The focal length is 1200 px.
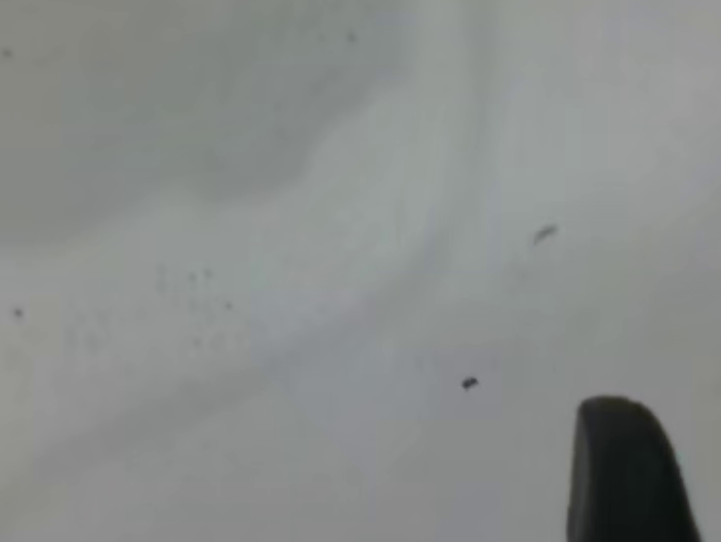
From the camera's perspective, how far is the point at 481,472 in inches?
11.88

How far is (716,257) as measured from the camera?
0.30 meters

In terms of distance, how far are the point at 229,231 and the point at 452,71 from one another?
5.7 centimetres

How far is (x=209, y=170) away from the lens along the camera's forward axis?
0.790 feet

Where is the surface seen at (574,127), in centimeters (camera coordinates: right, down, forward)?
(4.8, -3.2, 26.8)

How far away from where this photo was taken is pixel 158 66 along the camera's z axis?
0.23 metres

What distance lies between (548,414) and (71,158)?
137mm

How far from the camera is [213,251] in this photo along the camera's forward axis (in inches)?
9.80

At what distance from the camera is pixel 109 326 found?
9.76 inches

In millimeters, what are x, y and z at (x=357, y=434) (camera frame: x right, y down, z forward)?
(-1, 38, 283)

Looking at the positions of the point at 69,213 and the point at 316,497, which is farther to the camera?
the point at 316,497

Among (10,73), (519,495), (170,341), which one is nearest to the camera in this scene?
(10,73)

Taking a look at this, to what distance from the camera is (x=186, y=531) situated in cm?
27.7

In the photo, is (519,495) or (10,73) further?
(519,495)

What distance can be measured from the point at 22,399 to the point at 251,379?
0.05 m

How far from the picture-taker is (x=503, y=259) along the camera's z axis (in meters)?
0.28

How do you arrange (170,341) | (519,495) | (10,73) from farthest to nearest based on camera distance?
(519,495), (170,341), (10,73)

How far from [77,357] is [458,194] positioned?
88 mm

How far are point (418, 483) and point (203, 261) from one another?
85 mm

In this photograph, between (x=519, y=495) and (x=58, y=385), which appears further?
(x=519, y=495)

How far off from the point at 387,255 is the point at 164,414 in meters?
0.06

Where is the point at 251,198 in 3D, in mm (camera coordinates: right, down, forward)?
(-22, -15, 247)

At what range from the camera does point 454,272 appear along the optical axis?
0.27 metres
